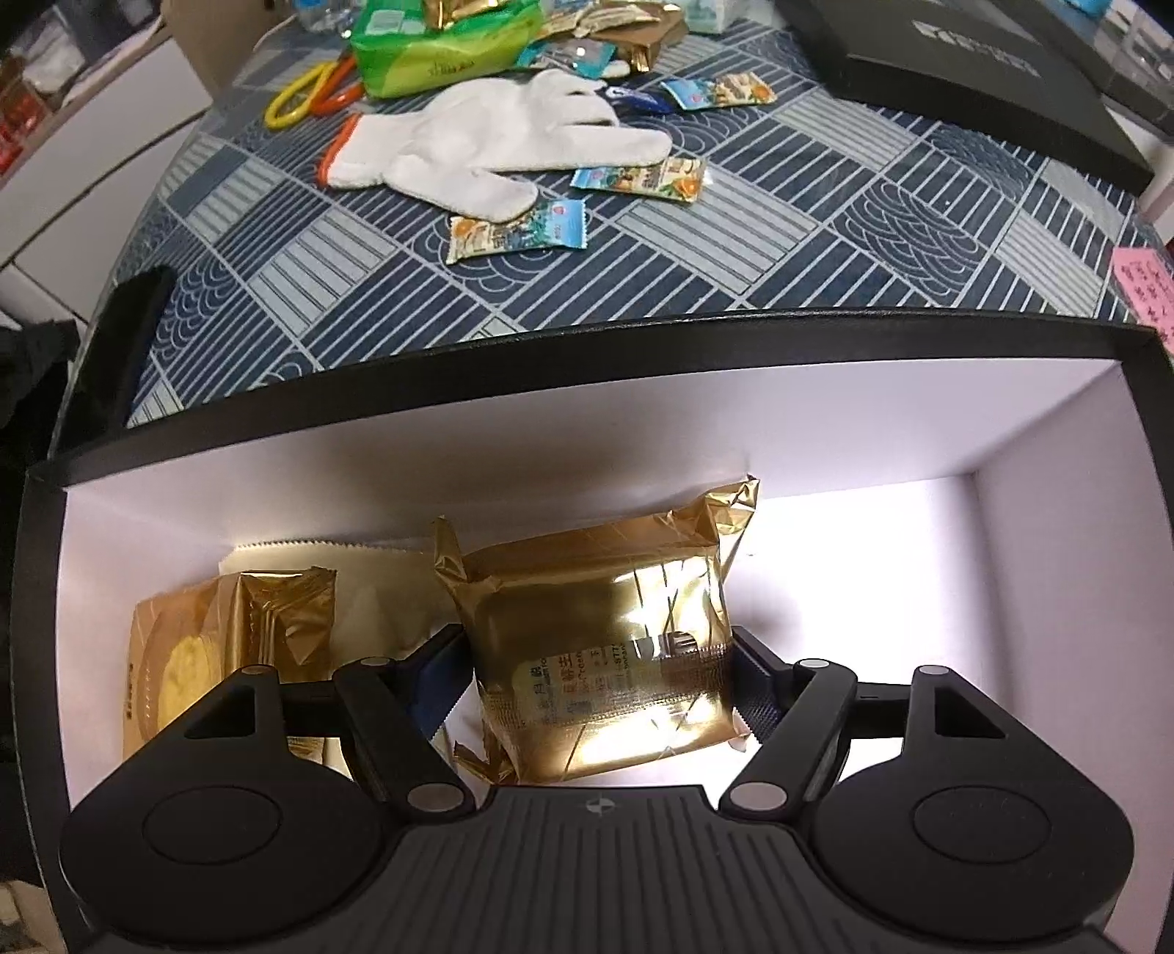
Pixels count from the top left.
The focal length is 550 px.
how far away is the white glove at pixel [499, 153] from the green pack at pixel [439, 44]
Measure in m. 0.116m.
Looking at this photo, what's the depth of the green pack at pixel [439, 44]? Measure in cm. 24.6cm.
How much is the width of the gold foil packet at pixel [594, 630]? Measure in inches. 2.3in.
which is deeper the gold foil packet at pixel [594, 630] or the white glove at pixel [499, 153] The white glove.
